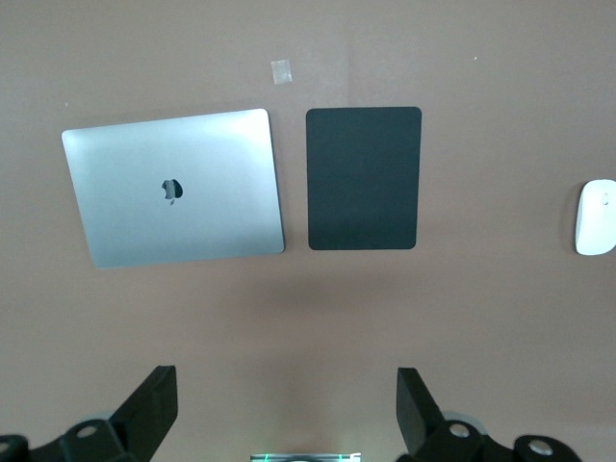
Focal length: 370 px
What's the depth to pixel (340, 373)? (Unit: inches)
24.6 inches

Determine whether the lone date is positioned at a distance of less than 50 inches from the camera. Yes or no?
I don't see a lone date.

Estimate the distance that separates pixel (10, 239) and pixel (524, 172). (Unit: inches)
31.2 inches

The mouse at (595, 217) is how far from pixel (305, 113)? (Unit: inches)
17.5 inches

